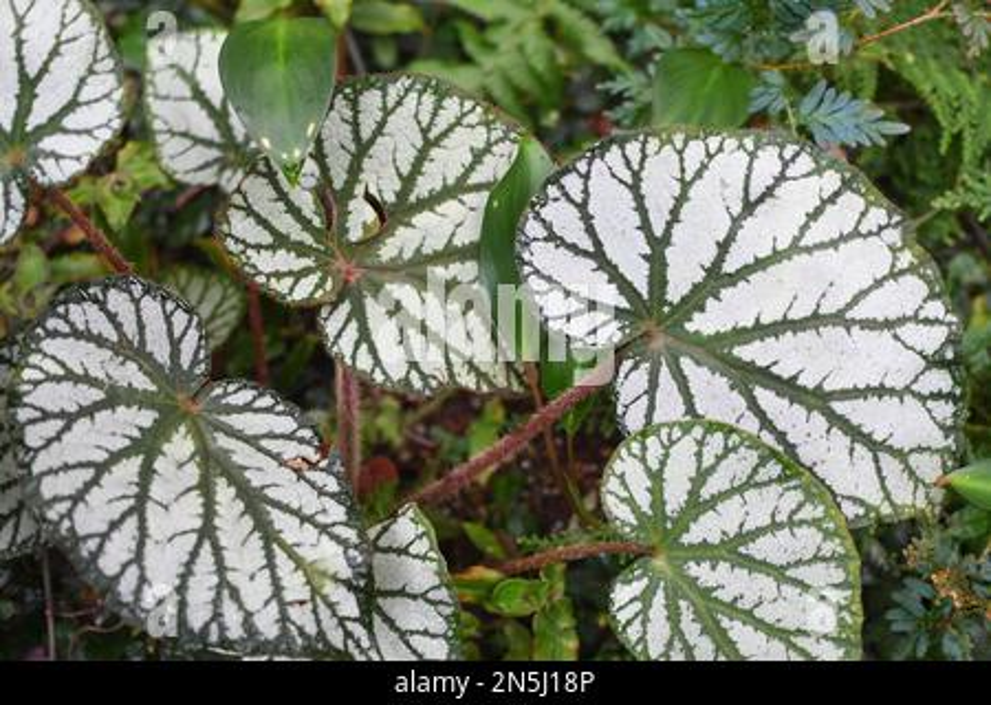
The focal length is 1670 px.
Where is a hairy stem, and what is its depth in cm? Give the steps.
Location: (514, 439)
Edge pixels: (410, 501), (611, 371)
Span in pixels = sqrt((611 - 410)^2 + (501 - 371)^2) = 239 px
Physical span ≈ 7.5 cm
Distance = focal length * physical span / span in pixels = 1670 * 7.5 / 239 = 52.4 cm
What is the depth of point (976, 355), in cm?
54.8
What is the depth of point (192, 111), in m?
0.56
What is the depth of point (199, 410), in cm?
48.0
